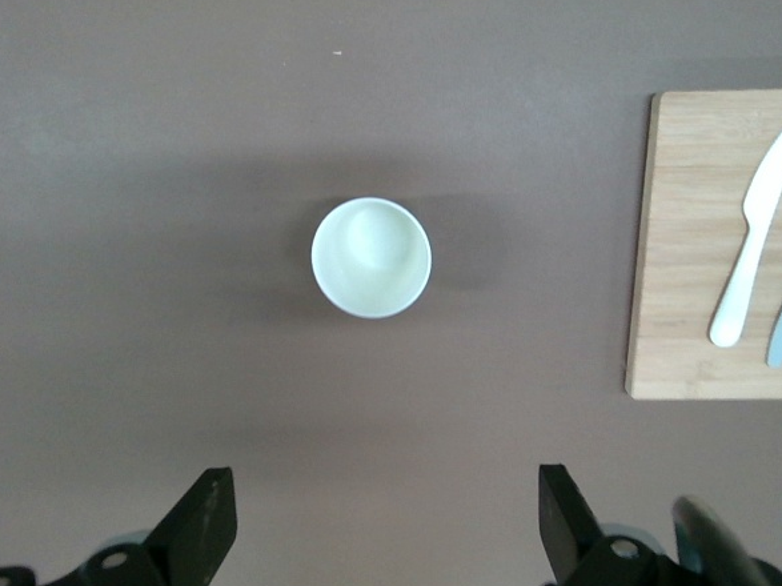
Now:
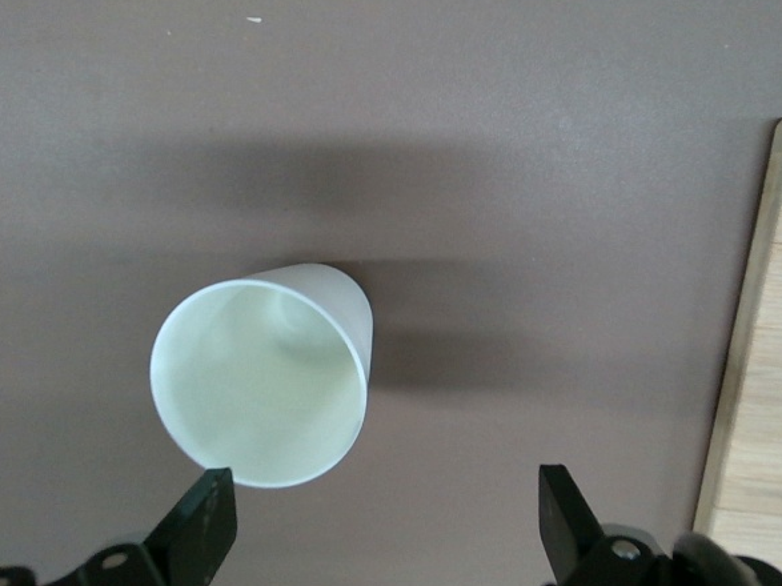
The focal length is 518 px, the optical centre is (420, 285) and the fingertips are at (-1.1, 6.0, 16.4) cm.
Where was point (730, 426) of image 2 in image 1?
[641, 284]
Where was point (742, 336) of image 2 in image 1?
[643, 226]
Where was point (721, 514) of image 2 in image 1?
[641, 340]
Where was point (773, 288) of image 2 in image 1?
[657, 194]
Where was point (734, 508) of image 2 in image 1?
[648, 335]
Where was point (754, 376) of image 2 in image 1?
[651, 250]
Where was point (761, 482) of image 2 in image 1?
[662, 317]
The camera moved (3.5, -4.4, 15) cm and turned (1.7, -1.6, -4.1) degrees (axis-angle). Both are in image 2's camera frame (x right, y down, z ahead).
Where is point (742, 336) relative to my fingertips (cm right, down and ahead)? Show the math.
In image 1: (643, 226)
Lens distortion: small
Without the rotation = (643, 226) rotated by (-1.7, 1.6, 4.1) degrees = (663, 258)
Shift in x = 663 − 742 = -79 px
Pixels from centre = 663 − 420 = 243 px
Depth = (focal length × move right − pixels from centre × move ahead) / shift = (518 × 3.5 − 243 × 15) / (-79) = (1813 − 3645) / (-79) = -1832 / (-79) = 23.2 cm
Right of the camera ≈ 14.6 cm
Down from the camera ≈ 2.3 cm
From the fingertips = (right, down, depth) − fingertips = (14.6, 2.3, 23.2) − (-1.1, 6.0, 16.4) = (15.7, -3.7, 6.8) cm
Between the fingers? no
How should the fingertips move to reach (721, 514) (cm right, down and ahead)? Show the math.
In image 1: (641, 340)
Lens distortion: small
Without the rotation = (641, 340) rotated by (-1.7, 1.6, 4.1) degrees = (654, 373)
Shift in y = 373 − 514 = -141 px
Pixels from centre = 373 − 285 = 88 px
Depth = (focal length × move down − pixels from centre × move ahead) / shift = (518 × (-4.4) − 88 × 15) / (-141) = (-2279.2 − 1320) / (-141) = -3599.2 / (-141) = 25.5 cm
Right of the camera ≈ 15.0 cm
Down from the camera ≈ 11.4 cm
From the fingertips = (right, down, depth) − fingertips = (15.0, 11.4, 25.5) − (-1.1, 6.0, 16.4) = (16.1, 5.4, 9.1) cm
Between the fingers? no
